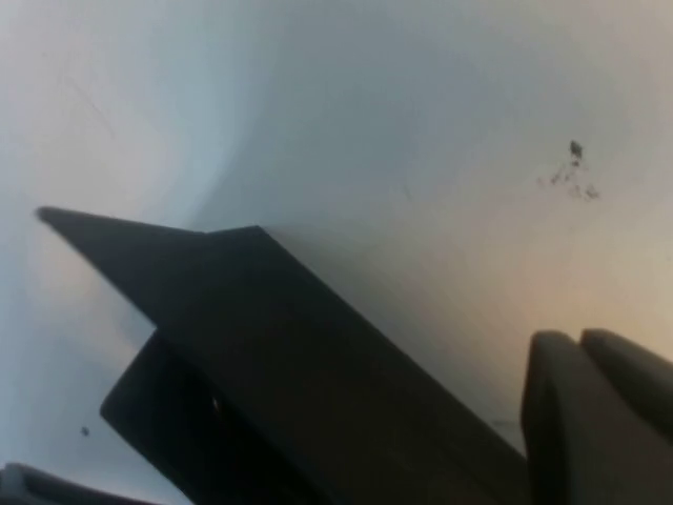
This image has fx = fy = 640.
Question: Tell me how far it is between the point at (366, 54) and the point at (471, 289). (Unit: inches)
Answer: 3.1 inches.

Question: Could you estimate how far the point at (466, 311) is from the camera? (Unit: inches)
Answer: 7.6 inches.

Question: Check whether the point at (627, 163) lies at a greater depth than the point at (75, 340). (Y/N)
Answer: N.

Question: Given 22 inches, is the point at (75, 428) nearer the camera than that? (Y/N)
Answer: Y.

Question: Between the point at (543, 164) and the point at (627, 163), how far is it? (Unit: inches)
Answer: 0.8 inches.

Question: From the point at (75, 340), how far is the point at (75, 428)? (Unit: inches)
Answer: 1.4 inches.

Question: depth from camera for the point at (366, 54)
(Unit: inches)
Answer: 7.6 inches.

